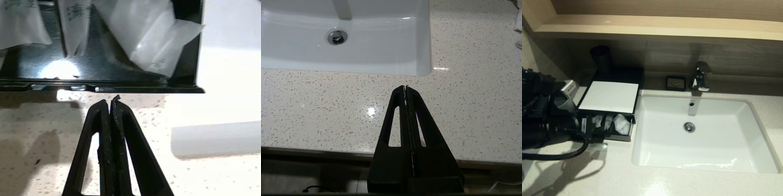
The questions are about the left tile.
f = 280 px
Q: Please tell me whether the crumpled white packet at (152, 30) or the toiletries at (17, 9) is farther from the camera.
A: Probably the crumpled white packet.
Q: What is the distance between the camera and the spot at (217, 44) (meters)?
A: Its depth is about 0.443 m.
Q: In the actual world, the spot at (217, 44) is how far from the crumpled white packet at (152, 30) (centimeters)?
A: I'd say 25.8 cm.
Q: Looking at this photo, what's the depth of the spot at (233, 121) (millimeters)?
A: 446 mm from the camera.
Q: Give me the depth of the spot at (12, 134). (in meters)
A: Its depth is about 0.221 m.
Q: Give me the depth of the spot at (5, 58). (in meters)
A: Depth: 0.200 m.
